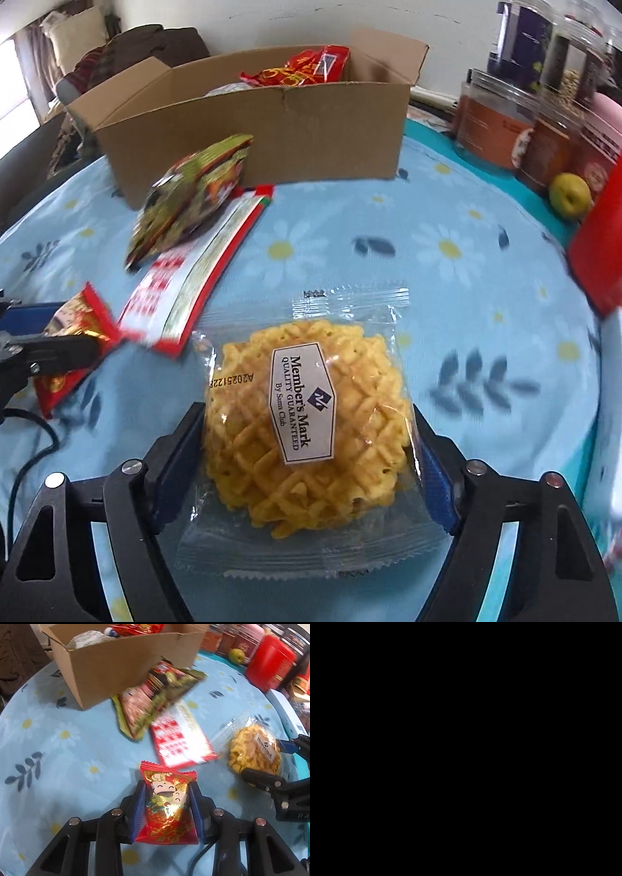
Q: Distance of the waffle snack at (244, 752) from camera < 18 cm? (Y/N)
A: Y
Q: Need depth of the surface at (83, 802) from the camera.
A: ~11.5 cm
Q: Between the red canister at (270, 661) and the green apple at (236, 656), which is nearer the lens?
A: the red canister
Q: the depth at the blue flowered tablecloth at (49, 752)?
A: ~12.7 cm
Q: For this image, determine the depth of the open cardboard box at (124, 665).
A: ~14.9 cm
